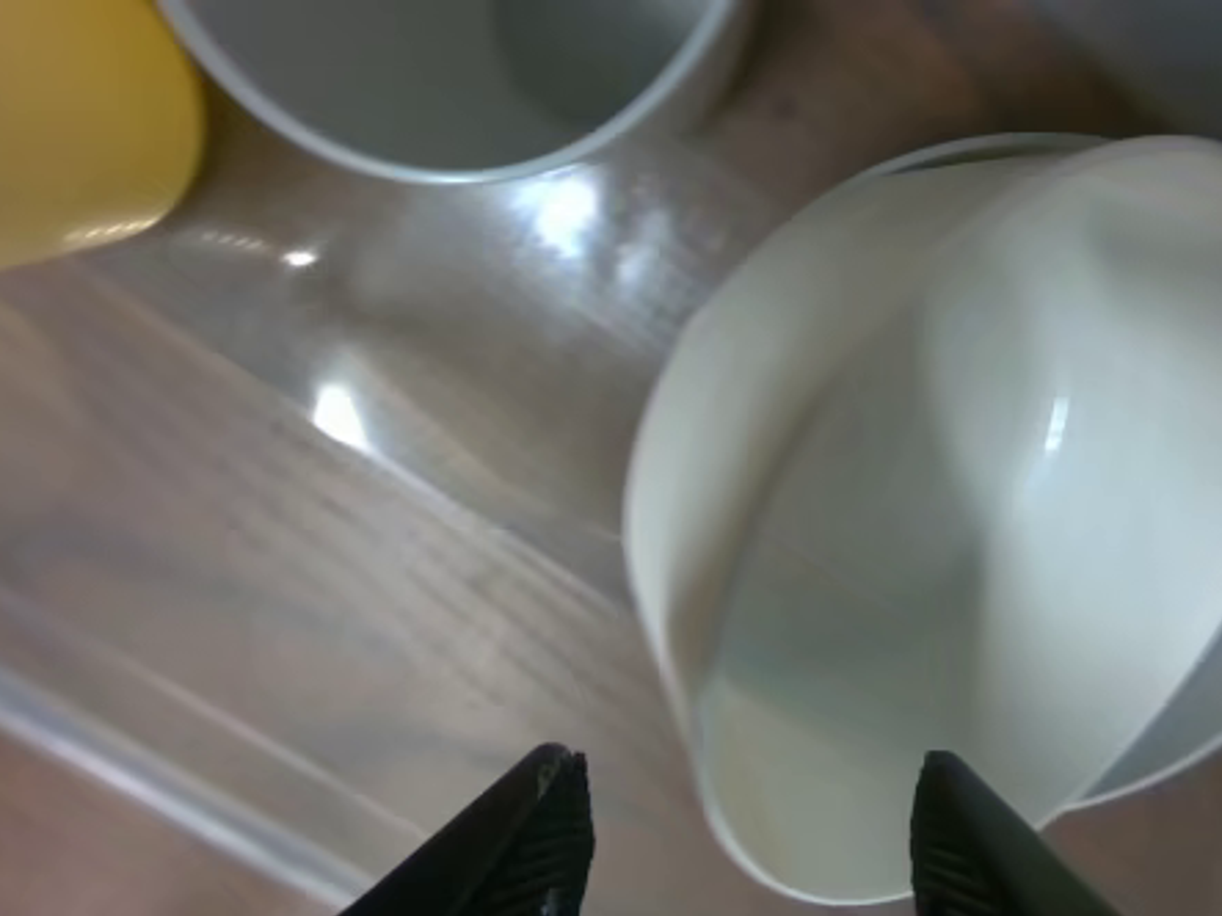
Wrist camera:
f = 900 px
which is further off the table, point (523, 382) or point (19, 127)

point (19, 127)

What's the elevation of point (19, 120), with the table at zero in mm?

58

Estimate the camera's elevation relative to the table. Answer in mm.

203

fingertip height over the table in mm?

123

